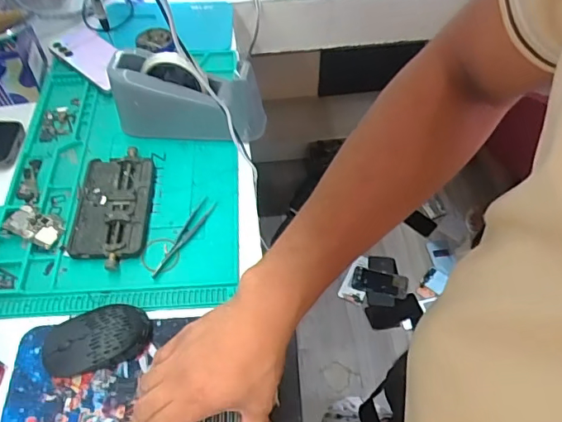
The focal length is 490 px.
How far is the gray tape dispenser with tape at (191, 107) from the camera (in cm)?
68.4
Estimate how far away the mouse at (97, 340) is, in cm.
52.3
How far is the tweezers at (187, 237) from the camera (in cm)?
60.8
